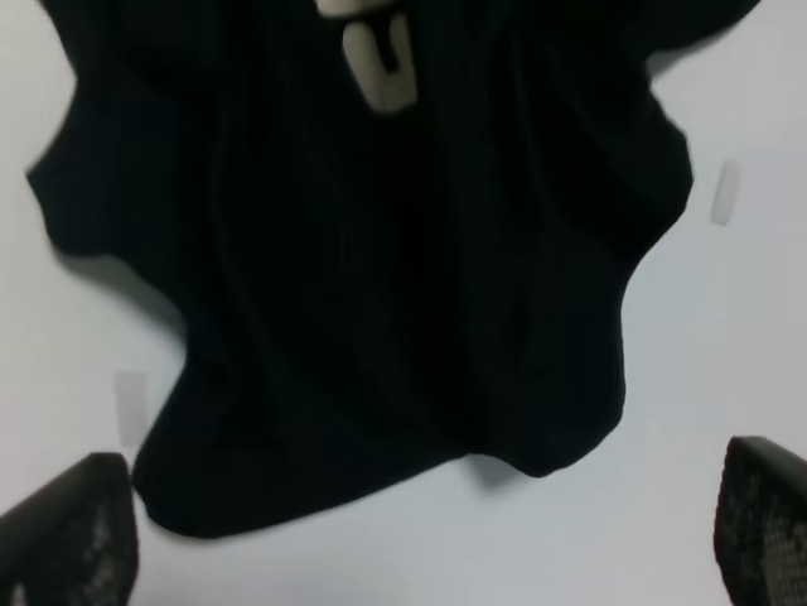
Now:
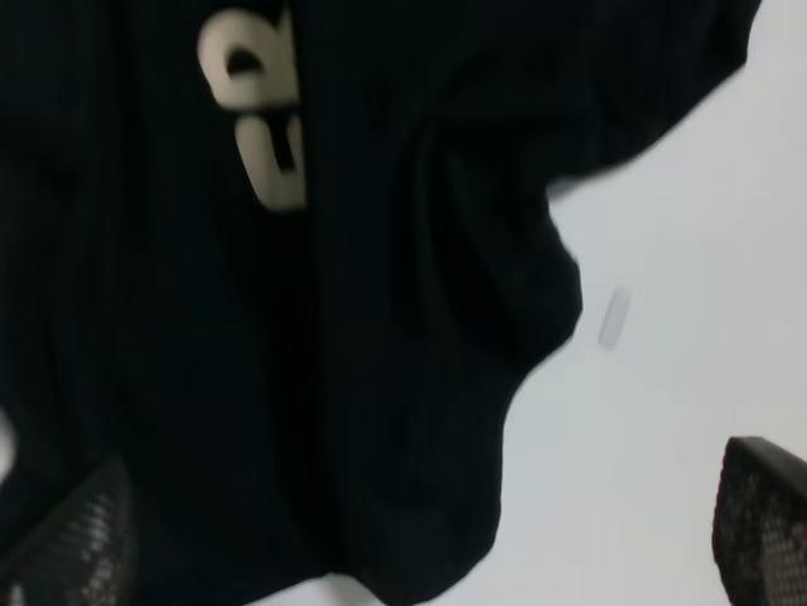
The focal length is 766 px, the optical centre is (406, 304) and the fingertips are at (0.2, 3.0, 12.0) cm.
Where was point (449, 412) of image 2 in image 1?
[566, 294]
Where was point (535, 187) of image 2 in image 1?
[636, 61]
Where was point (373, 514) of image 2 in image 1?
[504, 392]
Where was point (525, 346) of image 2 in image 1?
[637, 225]
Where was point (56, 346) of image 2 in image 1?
[213, 254]
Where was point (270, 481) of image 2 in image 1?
[406, 371]
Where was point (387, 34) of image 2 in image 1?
out of view
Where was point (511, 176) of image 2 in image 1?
[610, 52]
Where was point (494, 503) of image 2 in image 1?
[618, 380]
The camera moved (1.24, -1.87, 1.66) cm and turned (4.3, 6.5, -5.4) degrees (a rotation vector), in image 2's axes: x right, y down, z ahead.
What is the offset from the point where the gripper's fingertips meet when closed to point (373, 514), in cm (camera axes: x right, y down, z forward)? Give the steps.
Same point in image 1: (504, 392)
Lens distortion: small
With the camera's turn undone = (504, 392) rotated by (-4.3, -6.5, 5.4) degrees = (406, 455)
Disparity in y = 455 - 514 = -59 px
Pixels from centre = 455 - 304 = 151 px
Depth = (focal length * move down - pixels from centre * move ahead) / disparity = (766 * (-1.87) - 151 * 1.66) / (-59) = (-1432.42 - 250.66) / (-59) = -1683.08 / (-59) = 28.5 cm
Right of the camera = (x - centre x) * depth / focal length = (373 - 406) * 28.5 / 766 = -1.2 cm
Down from the camera = (y - centre y) * depth / focal length = (514 - 304) * 28.5 / 766 = 7.8 cm
From the fingertips = (right, down, depth) - fingertips = (-1.2, 7.8, 28.5) - (0.2, 3.0, 12.0) = (-1.4, 4.8, 16.5) cm
Between the fingers? no
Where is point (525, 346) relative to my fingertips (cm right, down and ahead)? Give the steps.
Same point in image 1: (637, 225)
Lens distortion: small
With the camera's turn undone = (637, 225) rotated by (-4.3, -6.5, 5.4) degrees = (548, 301)
Disparity in y = 301 - 346 = -45 px
Pixels from centre = 301 - 304 = -3 px
Depth = (focal length * move down - pixels from centre * move ahead) / disparity = (766 * (-1.87) - (-3) * 1.66) / (-45) = (-1432.42 - (-4.98)) / (-45) = -1427.44 / (-45) = 31.7 cm
Right of the camera = (x - centre x) * depth / focal length = (525 - 406) * 31.7 / 766 = 4.9 cm
Down from the camera = (y - centre y) * depth / focal length = (346 - 304) * 31.7 / 766 = 1.7 cm
From the fingertips = (right, down, depth) - fingertips = (4.9, 1.7, 31.7) - (0.2, 3.0, 12.0) = (4.7, -1.3, 19.7) cm
Between the fingers? no
